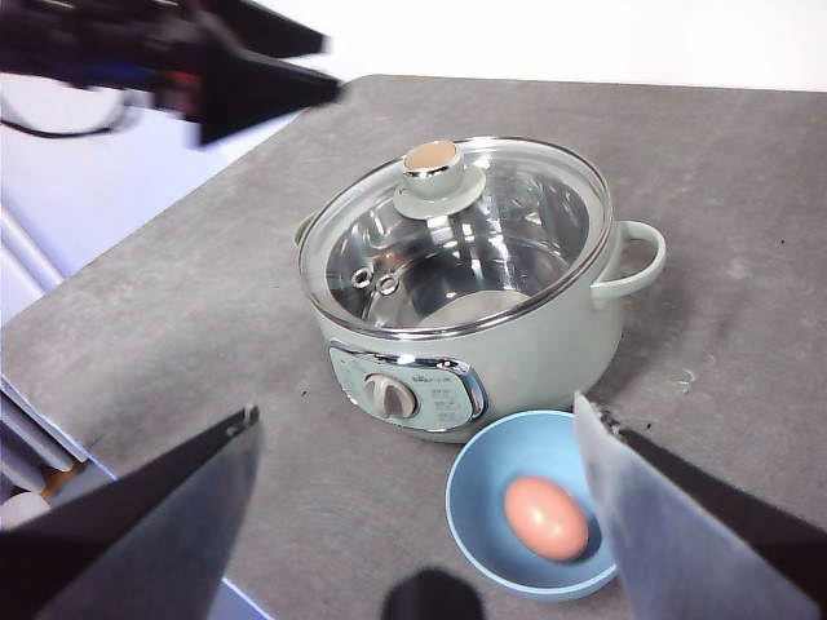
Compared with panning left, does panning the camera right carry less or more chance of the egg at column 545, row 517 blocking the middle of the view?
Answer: More.
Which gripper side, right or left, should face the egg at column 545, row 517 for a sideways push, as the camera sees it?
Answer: Right.
